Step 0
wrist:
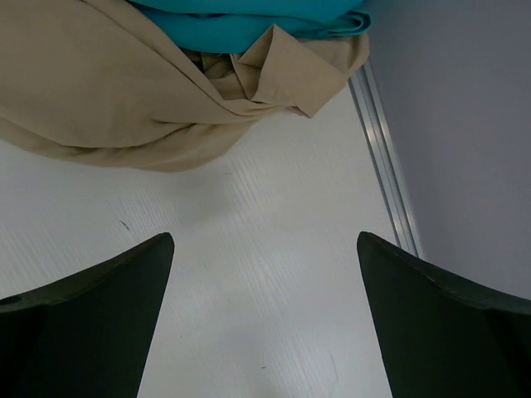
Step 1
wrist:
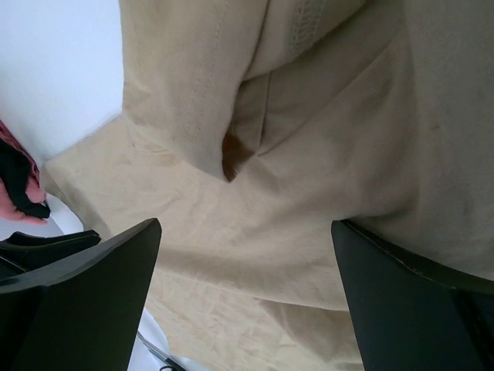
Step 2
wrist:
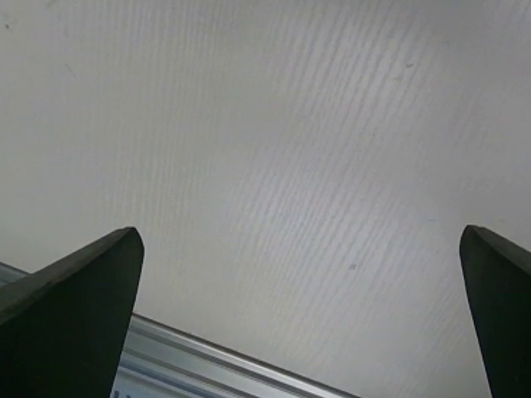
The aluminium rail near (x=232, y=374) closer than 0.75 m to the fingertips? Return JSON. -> {"answer": true}
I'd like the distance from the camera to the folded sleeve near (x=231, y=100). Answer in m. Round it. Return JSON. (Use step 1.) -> {"answer_m": 0.12}
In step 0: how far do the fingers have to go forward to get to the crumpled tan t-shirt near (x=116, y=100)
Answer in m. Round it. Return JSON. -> {"answer_m": 0.18}
